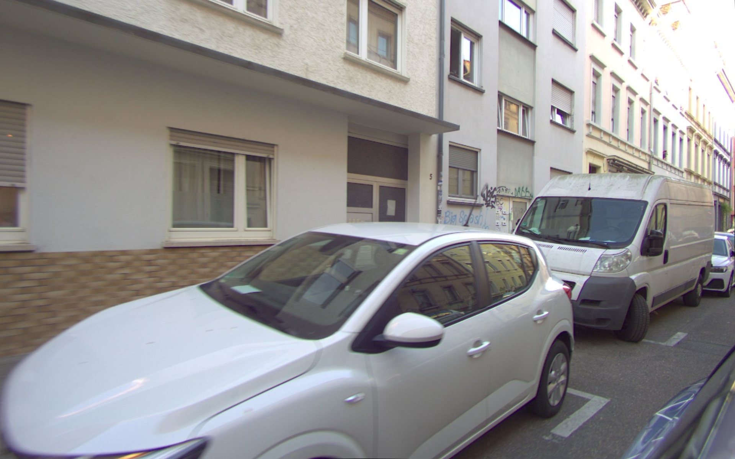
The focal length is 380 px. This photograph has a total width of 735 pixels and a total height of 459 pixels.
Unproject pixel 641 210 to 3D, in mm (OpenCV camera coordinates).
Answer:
(4588, -236, 6247)

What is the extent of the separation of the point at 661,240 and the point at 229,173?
6237mm

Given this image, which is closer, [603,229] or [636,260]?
[636,260]

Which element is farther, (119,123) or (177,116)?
(177,116)

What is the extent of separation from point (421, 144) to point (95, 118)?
214 inches

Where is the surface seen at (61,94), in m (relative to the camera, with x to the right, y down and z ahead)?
(-3.18, -1.33, 4.02)

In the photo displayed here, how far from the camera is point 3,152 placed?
12.3 ft

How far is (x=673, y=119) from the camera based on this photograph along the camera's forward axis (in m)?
21.9

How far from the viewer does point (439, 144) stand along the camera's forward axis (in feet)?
26.6

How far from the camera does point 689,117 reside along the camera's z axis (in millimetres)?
24801

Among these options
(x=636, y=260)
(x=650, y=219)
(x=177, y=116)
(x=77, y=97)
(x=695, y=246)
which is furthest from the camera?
(x=695, y=246)

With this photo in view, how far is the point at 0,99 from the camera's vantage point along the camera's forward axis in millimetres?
3734

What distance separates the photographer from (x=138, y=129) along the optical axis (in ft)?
14.7

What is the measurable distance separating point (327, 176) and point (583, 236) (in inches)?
160

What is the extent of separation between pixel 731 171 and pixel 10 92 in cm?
5250

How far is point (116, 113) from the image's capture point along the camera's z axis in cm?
434

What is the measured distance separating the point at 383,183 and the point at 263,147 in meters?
2.69

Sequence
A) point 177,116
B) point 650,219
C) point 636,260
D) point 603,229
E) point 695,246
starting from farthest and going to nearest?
point 695,246 > point 650,219 > point 603,229 > point 636,260 > point 177,116

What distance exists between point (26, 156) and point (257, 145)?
8.28 ft

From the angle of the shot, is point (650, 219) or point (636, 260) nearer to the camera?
point (636, 260)

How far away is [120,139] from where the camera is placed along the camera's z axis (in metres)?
4.35

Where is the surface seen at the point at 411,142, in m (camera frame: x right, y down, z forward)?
(1.02, -1.65, 7.89)

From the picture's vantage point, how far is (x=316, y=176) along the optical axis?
6.13 m
